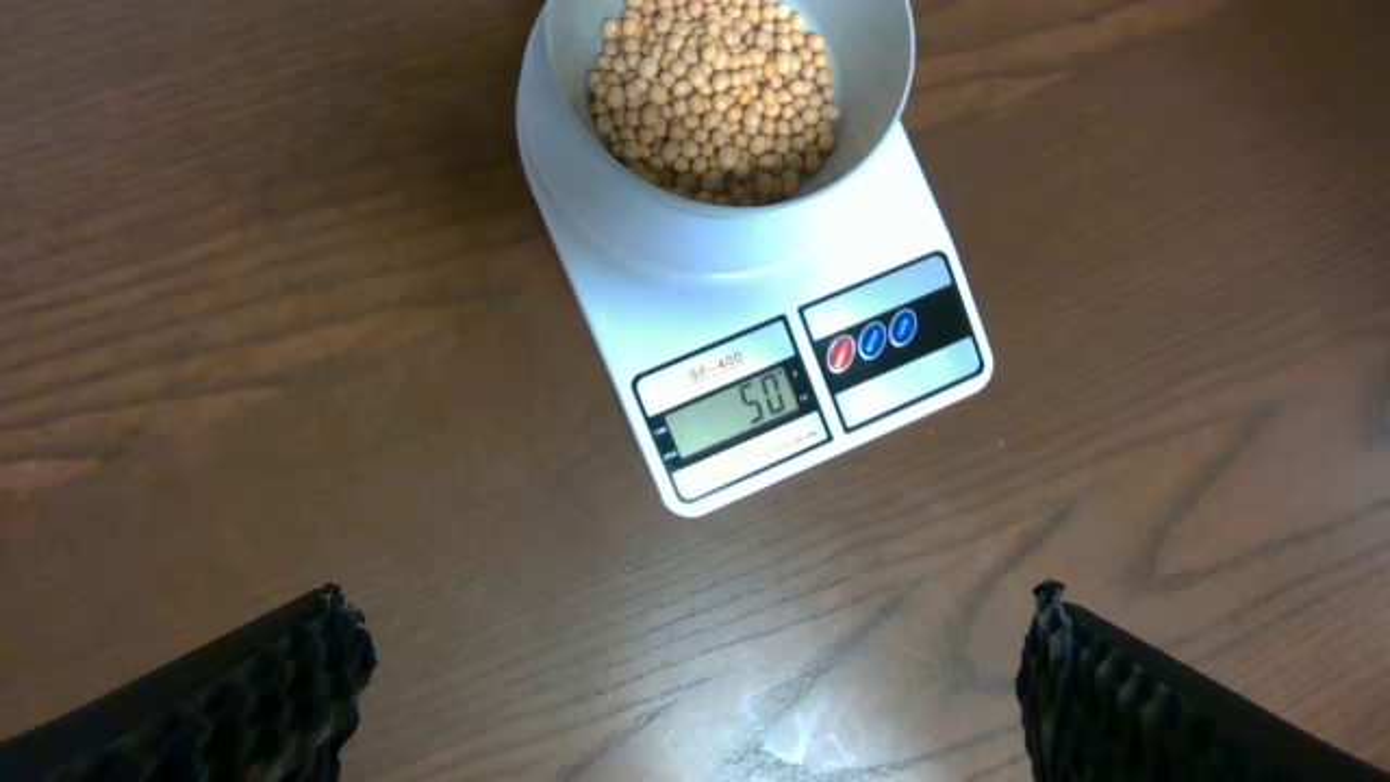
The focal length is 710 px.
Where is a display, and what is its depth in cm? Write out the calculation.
Pixel: (754, 402)
Opposite edges: (675, 437), (791, 388)
Apparent size = √((791 - 675)² + (437 - 388)²) = 126 px
Real size ≈ 5.1 cm
Depth = focal length × real size / apparent size = 710 × 5.1 / 126 = 28.7 cm
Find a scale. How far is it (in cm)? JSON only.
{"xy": [785, 318], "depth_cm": 28.5}
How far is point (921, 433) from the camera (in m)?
0.310
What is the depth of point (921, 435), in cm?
31.0
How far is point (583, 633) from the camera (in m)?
0.290
